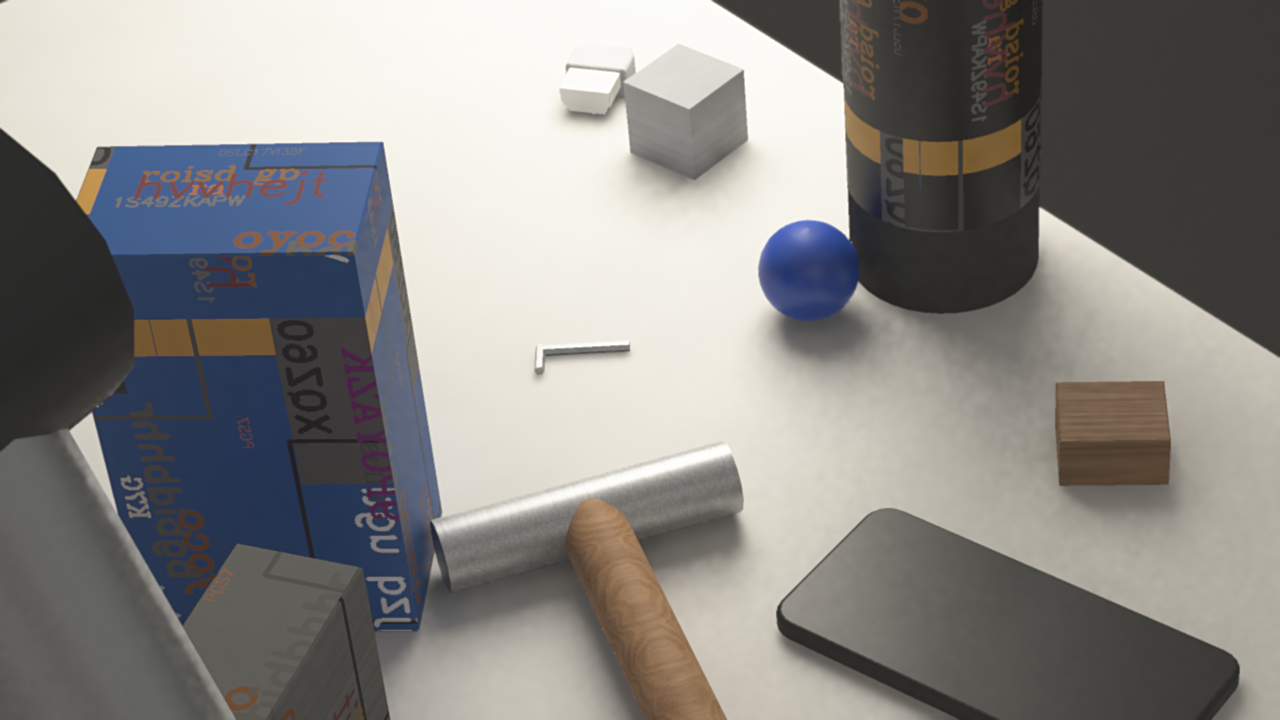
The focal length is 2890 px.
Is the plug located at [596, 77] more than 300 cm from where the picture was taken?
(1) No
(2) Yes
1
Give me the depth of the phone located at [994, 632].
(1) 65.5 cm
(2) 98.4 cm
2
How far off is the block located at [1112, 433] from whoever took this picture?
(1) 59.2 cm
(2) 103.9 cm
2
Given 200 cm, is the hammer located at [608, 560] nearer the camera than that?
(1) Yes
(2) No
1
Say the depth of the surface at [237, 162].
(1) 191.6 cm
(2) 95.7 cm
2
distance camera the surface at [226, 250]
(1) 58.2 cm
(2) 91.8 cm
(3) 36.9 cm
2
How much distance separates the camera from the surface at [1051, 134]?
(1) 237.2 cm
(2) 155.6 cm
1
